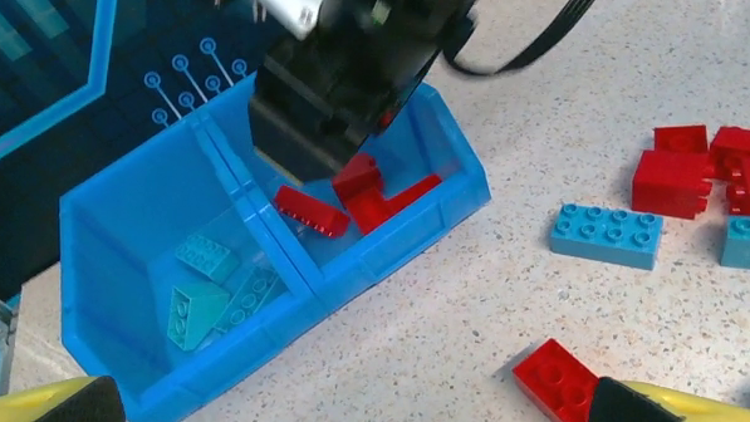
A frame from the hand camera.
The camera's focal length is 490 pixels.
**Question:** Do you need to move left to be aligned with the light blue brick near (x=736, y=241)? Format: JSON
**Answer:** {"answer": false}

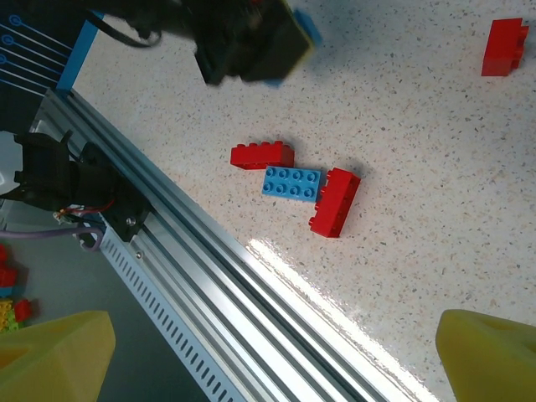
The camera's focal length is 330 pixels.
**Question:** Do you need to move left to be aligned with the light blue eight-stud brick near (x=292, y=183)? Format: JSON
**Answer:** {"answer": false}

